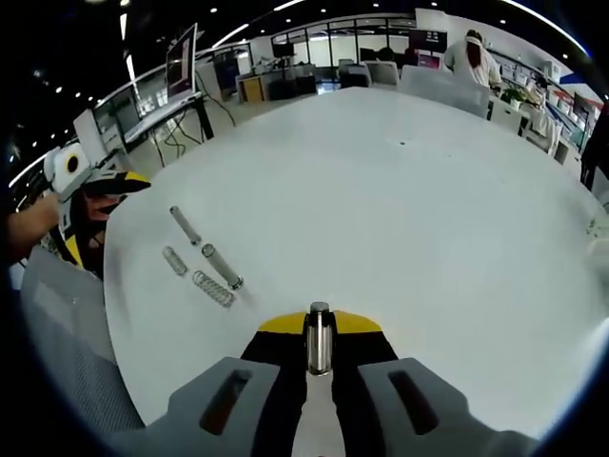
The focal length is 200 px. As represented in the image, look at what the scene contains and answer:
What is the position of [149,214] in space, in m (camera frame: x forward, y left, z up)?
(0.297, 0.316, 0.022)

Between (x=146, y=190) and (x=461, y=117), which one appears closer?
(x=146, y=190)

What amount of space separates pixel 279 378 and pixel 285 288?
0.12m

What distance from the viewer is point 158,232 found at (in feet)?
0.84

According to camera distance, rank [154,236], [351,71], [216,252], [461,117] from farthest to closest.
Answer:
[351,71] > [461,117] > [154,236] > [216,252]

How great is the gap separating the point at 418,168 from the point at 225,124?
3.38m

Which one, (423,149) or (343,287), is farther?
(423,149)

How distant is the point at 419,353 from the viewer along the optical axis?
0.386 feet

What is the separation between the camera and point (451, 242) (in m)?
0.18

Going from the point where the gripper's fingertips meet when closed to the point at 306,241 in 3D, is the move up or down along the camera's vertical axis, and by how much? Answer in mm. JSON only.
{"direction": "up", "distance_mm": 46}

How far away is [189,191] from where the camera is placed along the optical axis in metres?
0.32

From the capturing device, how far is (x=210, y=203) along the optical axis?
28.5 cm

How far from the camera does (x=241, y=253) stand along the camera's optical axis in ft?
0.69

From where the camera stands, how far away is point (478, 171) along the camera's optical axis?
0.27 metres

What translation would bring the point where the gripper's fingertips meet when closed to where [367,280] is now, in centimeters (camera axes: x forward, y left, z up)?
(4.6, -4.5, 1.3)

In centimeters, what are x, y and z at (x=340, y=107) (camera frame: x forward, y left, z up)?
(57.0, -8.9, 38.5)

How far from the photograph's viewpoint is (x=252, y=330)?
14.9 centimetres

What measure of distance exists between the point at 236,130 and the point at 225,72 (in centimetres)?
511.5

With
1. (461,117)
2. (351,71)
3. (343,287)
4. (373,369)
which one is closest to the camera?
(373,369)

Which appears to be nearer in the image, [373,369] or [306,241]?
[373,369]

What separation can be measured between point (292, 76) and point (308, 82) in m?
0.42

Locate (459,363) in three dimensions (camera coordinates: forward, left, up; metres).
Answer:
(0.101, -0.118, -0.111)

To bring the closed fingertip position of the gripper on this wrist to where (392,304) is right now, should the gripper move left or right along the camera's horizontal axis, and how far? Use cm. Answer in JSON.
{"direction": "right", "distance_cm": 6.3}

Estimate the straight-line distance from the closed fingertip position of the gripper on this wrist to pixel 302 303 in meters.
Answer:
0.04

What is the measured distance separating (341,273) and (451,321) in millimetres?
113

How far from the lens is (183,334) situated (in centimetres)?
14.6

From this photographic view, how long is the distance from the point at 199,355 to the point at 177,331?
0.04 metres
